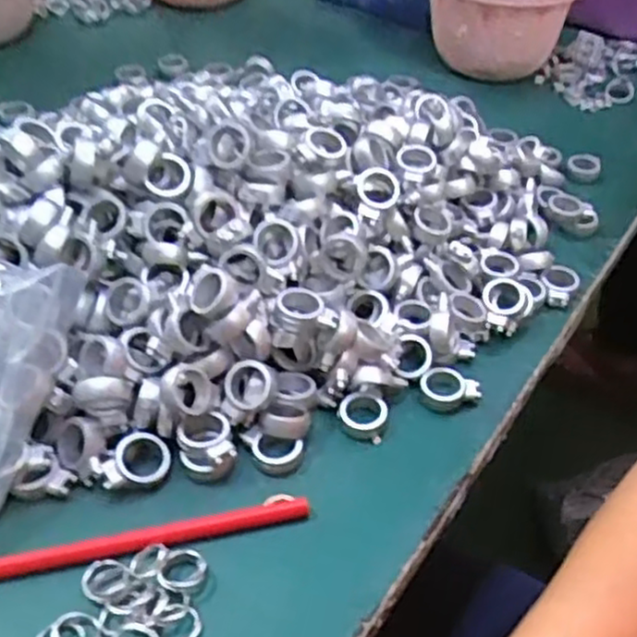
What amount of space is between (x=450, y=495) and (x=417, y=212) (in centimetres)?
17.7

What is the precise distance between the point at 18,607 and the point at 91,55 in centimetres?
59.2

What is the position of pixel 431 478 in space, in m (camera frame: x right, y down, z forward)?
(0.059, 0.084, 0.368)

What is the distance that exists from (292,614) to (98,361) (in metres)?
0.164

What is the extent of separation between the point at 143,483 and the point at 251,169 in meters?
0.185

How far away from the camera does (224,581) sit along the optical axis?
326 mm

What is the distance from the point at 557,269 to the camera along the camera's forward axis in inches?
18.50

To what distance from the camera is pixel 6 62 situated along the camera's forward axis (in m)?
0.747

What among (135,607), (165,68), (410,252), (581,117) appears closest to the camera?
(135,607)

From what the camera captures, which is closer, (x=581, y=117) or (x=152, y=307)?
(x=152, y=307)

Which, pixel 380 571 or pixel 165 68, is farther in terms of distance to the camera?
pixel 165 68

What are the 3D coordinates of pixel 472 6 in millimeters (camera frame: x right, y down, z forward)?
(128, -251, 617)

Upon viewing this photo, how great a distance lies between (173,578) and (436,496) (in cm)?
13.4

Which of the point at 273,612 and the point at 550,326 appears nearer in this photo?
the point at 273,612

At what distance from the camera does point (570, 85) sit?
0.649 metres

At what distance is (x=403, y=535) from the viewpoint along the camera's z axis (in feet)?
1.126

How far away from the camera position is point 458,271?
0.448 meters

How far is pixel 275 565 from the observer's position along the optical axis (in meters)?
0.333

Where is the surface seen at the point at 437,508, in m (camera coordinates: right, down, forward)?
(0.061, 0.096, 0.355)

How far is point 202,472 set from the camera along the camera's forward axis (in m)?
0.364

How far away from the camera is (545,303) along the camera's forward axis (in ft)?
1.500

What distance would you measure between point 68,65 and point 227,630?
2.030ft

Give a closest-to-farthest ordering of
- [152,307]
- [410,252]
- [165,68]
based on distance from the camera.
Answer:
[152,307], [410,252], [165,68]
